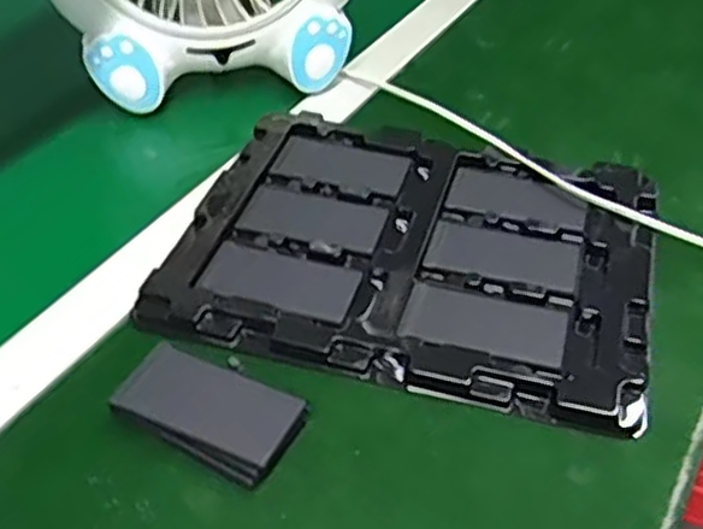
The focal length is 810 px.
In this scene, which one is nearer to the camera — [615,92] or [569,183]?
[569,183]

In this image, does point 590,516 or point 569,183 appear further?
point 569,183

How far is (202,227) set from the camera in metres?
0.51

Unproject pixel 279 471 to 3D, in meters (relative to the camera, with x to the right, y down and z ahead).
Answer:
(-0.034, 0.098, 0.382)

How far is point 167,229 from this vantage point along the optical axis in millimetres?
504

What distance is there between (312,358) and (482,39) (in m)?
0.41

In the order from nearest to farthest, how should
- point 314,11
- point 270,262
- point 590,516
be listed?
point 590,516 < point 270,262 < point 314,11

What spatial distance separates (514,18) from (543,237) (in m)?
0.33

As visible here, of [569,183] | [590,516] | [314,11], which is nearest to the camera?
[590,516]

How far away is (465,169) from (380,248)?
0.11 metres

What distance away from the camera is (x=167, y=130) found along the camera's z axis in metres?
0.66

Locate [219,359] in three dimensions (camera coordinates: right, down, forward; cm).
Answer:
(-6.8, 4.9, 41.9)

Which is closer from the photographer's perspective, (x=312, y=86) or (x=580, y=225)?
(x=580, y=225)

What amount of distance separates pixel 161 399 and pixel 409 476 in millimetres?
126

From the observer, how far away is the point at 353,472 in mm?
380

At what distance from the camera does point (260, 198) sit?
0.53 metres

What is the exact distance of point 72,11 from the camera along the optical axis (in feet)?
1.90

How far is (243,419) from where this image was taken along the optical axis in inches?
15.30

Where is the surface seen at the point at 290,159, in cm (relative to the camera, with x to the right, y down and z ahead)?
(-4.1, -7.1, 55.8)

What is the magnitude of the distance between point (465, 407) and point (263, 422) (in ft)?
0.33

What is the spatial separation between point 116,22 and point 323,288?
0.860 feet

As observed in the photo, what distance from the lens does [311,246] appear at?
1.615 ft

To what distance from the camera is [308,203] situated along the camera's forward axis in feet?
1.72
